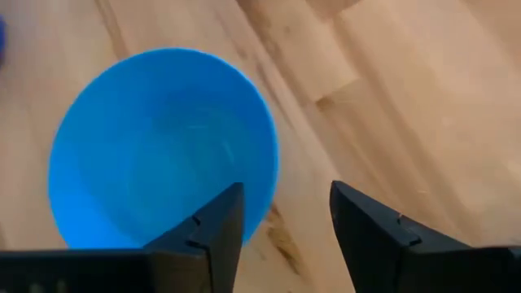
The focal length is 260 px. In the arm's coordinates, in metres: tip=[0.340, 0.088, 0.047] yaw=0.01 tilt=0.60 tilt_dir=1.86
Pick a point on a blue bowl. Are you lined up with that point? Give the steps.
Blue bowl: pixel (167, 137)
Going straight down, the gripper lands at: (299, 195)
Error right in the image ≈ -0.087 m
Error up in the image ≈ 0.039 m
Image right, in the arm's axes = (cos(yaw), sin(yaw)) = (cos(0.01), sin(0.01)) = (1.000, 0.010)
Image up, in the arm's axes = (-sin(yaw), cos(yaw)) = (-0.010, 1.000)
Move = error right · image right + error up · image up = -0.087 · (1.000, 0.010) + 0.039 · (-0.010, 1.000) = (-0.087, 0.038) m
Goal = tip + move = (0.340, 0.088) + (-0.087, 0.038) = (0.253, 0.126) m
Distance to move = √((-0.087)² + 0.038²) = 0.095 m
Lined up (within 0.02 m)? 0.095 ≥ 0.02, so no
